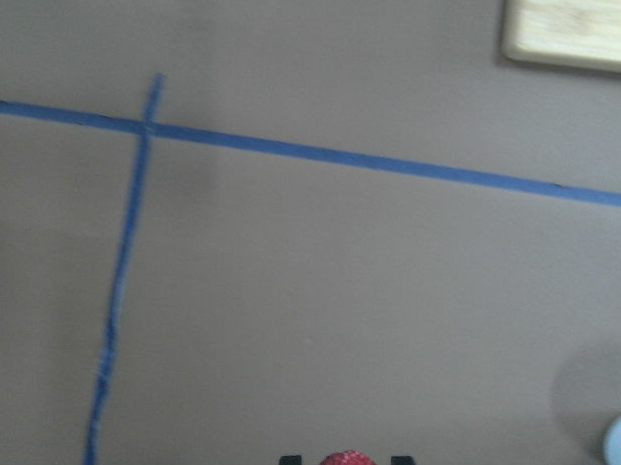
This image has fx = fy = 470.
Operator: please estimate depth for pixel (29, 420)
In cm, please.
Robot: The depth of pixel (29, 420) is 33.1 centimeters.
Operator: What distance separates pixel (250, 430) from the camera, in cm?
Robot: Along the camera's viewing axis, pixel (250, 430) is 33.7 centimeters out.
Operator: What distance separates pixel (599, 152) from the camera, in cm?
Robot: Pixel (599, 152) appears at a camera distance of 34.0 centimeters.
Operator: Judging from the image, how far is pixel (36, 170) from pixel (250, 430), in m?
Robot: The real-world distance between pixel (36, 170) and pixel (250, 430) is approximately 0.238 meters.
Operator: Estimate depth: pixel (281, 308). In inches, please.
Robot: The camera sees pixel (281, 308) at a depth of 13.2 inches.
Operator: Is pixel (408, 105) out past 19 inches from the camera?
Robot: No
